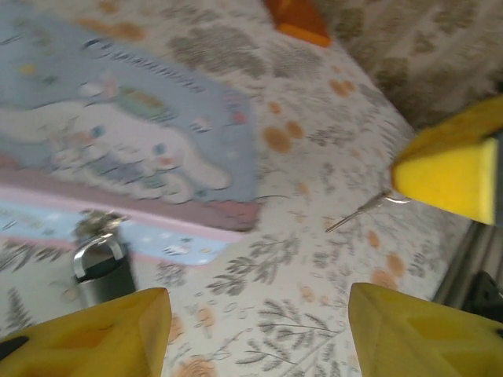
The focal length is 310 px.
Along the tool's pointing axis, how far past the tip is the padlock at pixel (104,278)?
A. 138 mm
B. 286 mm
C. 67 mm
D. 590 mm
C.
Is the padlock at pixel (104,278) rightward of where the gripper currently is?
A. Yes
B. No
B.
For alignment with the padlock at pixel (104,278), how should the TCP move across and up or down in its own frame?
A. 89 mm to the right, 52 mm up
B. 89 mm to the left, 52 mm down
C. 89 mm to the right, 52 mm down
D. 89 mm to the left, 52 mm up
B.
